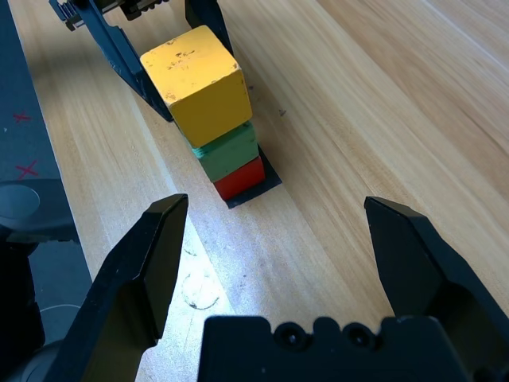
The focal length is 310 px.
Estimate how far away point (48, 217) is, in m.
0.43
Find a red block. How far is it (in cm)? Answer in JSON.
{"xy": [238, 177], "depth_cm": 23.8}
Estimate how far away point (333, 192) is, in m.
0.25
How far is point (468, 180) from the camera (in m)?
0.24
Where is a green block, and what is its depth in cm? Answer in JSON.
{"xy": [230, 151], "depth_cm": 20.4}
